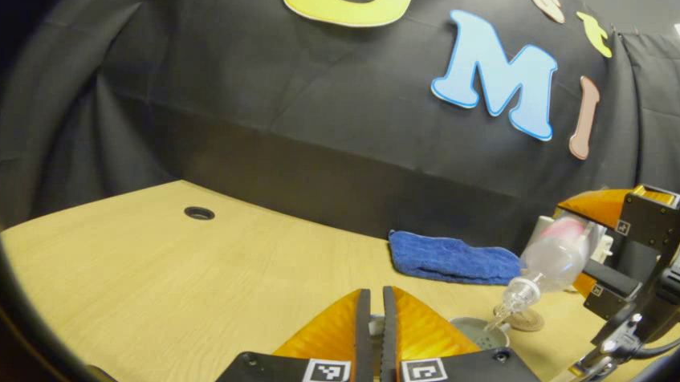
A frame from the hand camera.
Estimate depth: point 310,164. Answer: 21.0in.
How far is point 154,157 from me, looking through this camera? Answer: 20.4in.
Between point 154,157 and point 429,103, what's the distance? Answer: 26.6in.
depth of point 429,103 relative to point 178,314, how much more Answer: 13.0in.
